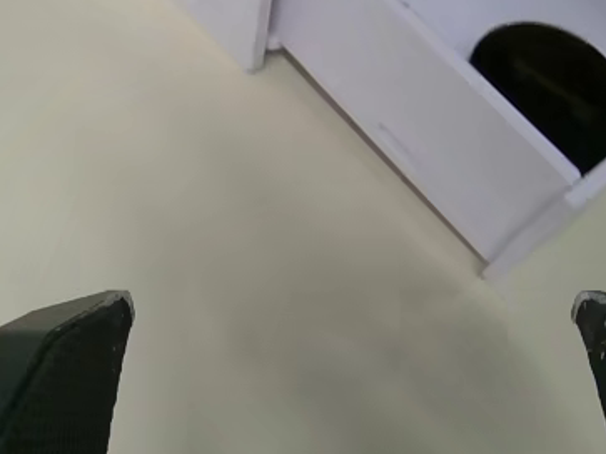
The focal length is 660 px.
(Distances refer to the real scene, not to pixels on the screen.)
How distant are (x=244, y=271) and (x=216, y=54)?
91 millimetres

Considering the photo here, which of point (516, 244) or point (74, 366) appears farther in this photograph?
point (516, 244)

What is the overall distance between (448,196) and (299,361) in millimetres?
71

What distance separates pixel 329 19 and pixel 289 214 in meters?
0.062

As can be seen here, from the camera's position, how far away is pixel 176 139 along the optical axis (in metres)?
0.225

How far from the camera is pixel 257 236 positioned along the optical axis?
0.210m

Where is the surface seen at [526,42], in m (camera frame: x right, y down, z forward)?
(0.071, -0.059, 0.213)

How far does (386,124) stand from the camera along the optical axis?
0.214 meters

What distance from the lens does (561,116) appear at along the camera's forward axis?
0.203 metres

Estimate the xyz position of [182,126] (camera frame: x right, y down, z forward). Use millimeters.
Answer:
(-42, -35, 229)

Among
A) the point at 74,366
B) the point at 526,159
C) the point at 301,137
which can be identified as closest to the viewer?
the point at 74,366

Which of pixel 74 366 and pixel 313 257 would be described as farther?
pixel 313 257

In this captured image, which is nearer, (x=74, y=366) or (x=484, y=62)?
(x=74, y=366)

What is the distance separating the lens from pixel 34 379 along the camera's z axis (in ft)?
0.217

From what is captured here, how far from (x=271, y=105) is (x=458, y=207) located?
0.077m

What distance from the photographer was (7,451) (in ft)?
0.195

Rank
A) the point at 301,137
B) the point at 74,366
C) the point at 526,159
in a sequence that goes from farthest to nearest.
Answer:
the point at 301,137
the point at 526,159
the point at 74,366

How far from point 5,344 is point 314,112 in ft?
0.589

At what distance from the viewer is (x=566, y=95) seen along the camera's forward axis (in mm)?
206

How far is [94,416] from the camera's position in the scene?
0.270ft

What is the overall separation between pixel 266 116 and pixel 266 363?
0.092 metres

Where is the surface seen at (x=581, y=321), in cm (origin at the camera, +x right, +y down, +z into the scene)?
(4.3, 1.5, 10.1)

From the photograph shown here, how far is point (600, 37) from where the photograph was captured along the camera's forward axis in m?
0.270
